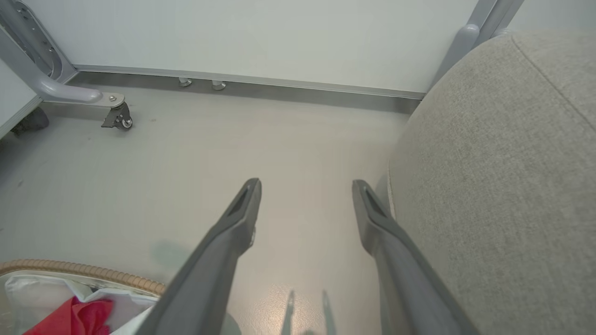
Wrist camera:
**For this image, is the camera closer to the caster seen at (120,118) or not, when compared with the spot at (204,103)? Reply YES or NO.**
YES.

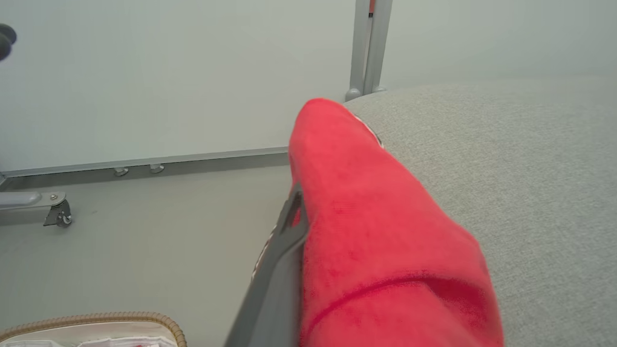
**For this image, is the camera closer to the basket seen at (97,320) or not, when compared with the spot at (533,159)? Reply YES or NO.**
NO.

